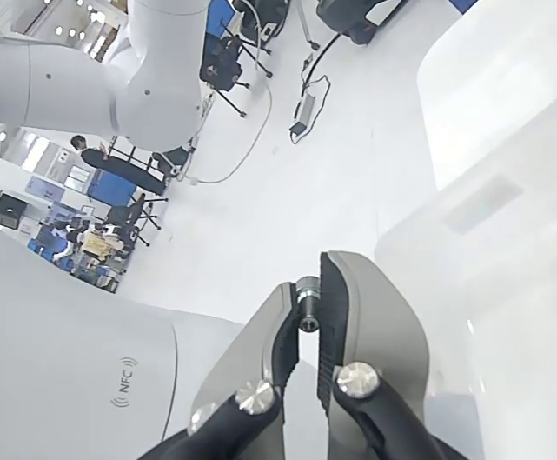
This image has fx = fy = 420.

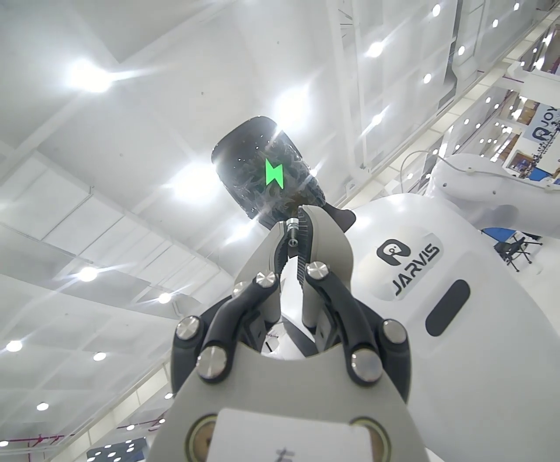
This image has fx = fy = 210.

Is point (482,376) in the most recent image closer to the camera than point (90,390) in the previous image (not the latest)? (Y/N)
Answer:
Y
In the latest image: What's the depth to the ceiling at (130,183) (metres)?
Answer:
2.67
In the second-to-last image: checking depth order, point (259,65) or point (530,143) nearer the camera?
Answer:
point (530,143)
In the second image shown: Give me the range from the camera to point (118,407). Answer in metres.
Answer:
3.99
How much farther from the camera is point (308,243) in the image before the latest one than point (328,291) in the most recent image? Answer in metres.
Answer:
2.09
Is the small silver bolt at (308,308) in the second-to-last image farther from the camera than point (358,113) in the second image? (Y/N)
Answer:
N
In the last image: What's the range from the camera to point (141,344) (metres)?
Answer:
3.89
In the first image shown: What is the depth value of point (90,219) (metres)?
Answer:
4.46
